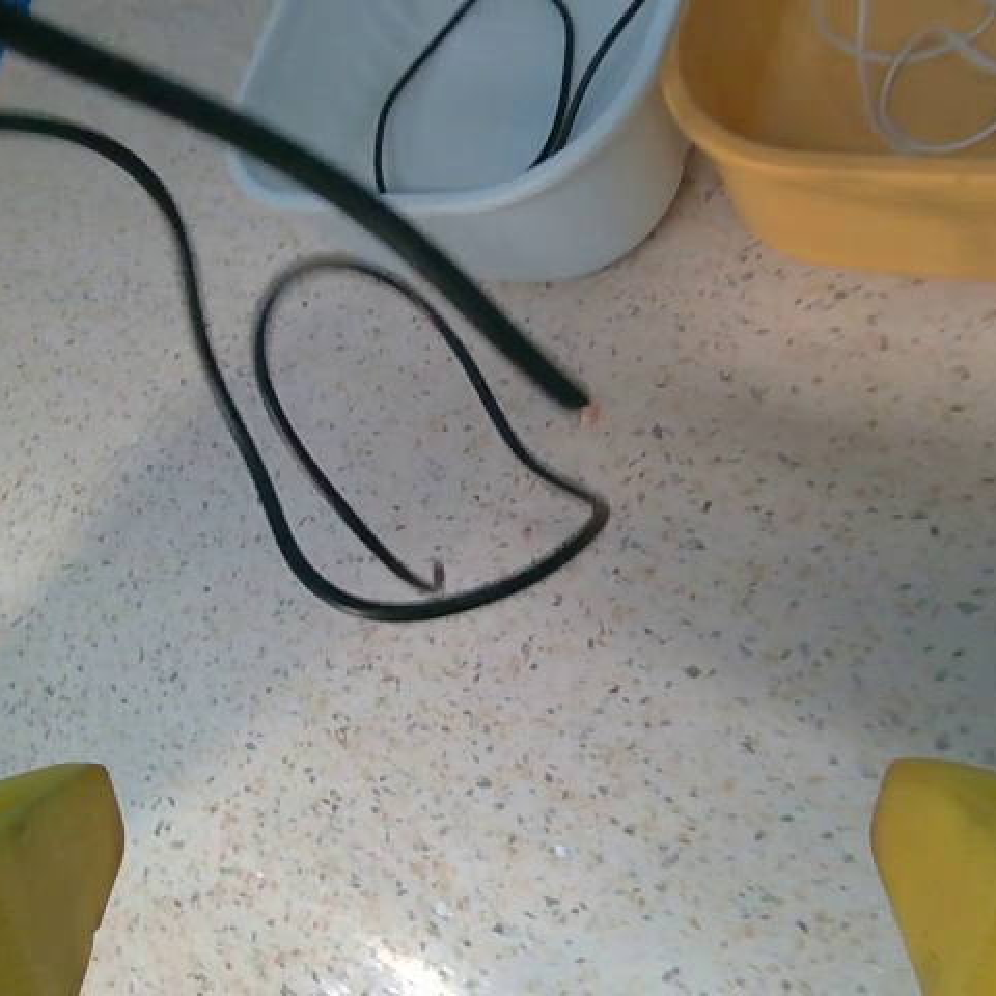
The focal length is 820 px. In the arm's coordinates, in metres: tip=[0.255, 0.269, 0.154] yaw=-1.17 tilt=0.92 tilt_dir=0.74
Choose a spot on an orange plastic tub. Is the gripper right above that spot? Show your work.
Orange plastic tub: at (762, 92)
Where the gripper would land: (716, 823)
Offset right in the picture: about 0.044 m
Offset up in the picture: about 0.219 m
Picture right, in the arm's axes = (cos(yaw), sin(yaw)) = (cos(-1.17), sin(-1.17)) = (0.390, -0.921)
Picture up, in the arm's axes = (-sin(yaw), cos(yaw)) = (0.921, 0.390)
Move = offset right * picture right + offset up * picture up = 0.044 * (0.390, -0.921) + 0.219 * (0.921, 0.390) = (0.219, 0.045) m
Target = tip + move = (0.255, 0.269) + (0.219, 0.045) = (0.474, 0.314) m
Distance to move = sqrt(0.219^2 + 0.045^2) = 0.224 m
Lined up (within 0.02 m)? 0.224 >= 0.02, so no
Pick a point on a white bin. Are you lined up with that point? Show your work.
White bin: at (472, 119)
Where the gripper would land: (716, 823)
Offset right in the picture: about -0.063 m
Offset up in the picture: about 0.264 m
Picture right, in the arm's axes = (cos(yaw), sin(yaw)) = (cos(-1.17), sin(-1.17)) = (0.390, -0.921)
Picture up, in the arm's axes = (-sin(yaw), cos(yaw)) = (0.921, 0.390)
Move = offset right * picture right + offset up * picture up = -0.063 * (0.390, -0.921) + 0.264 * (0.921, 0.390) = (0.219, 0.161) m
Target = tip + move = (0.255, 0.269) + (0.219, 0.161) = (0.474, 0.430) m
Distance to move = sqrt(0.219^2 + 0.161^2) = 0.272 m
Lined up (within 0.02 m)? 0.272 >= 0.02, so no
